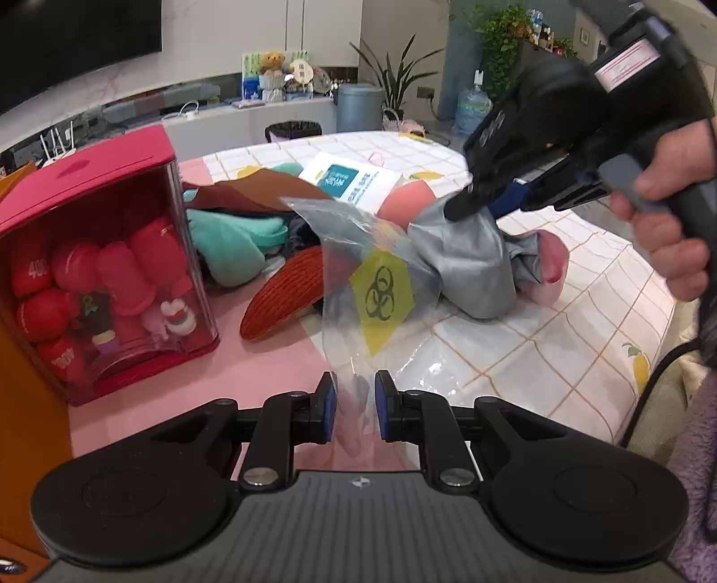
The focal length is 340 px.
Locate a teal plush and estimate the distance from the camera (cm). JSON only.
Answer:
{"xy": [229, 242], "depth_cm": 19.4}

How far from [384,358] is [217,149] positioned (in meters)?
1.581

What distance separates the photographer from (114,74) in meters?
1.012

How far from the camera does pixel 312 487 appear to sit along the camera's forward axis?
5.6 centimetres

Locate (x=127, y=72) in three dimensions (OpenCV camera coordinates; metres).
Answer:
(-1.133, -1.109, 1.051)

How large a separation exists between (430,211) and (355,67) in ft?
6.662

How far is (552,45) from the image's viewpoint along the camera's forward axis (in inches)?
80.25

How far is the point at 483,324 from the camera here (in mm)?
214

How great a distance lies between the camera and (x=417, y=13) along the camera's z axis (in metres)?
1.613

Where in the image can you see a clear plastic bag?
[381, 287]

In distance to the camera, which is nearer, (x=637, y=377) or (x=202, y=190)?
(x=637, y=377)

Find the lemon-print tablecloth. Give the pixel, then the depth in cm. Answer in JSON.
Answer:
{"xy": [538, 359], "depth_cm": 19.3}

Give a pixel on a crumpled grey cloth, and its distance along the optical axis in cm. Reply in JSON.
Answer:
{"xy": [466, 265], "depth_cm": 19.9}

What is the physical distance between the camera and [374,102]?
1.450 meters

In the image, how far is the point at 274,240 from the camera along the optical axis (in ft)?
0.784

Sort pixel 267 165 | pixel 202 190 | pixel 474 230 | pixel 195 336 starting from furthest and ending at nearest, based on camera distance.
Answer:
pixel 267 165 > pixel 202 190 > pixel 474 230 > pixel 195 336

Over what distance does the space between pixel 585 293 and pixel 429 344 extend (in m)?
0.166

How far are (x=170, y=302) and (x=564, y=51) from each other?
369.5 cm

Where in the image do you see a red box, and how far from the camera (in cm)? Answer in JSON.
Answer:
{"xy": [103, 269], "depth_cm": 12.7}

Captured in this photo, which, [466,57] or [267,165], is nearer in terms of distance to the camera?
[267,165]

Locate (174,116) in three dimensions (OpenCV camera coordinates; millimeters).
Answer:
(-918, -907, 1301)

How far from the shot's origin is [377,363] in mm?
184
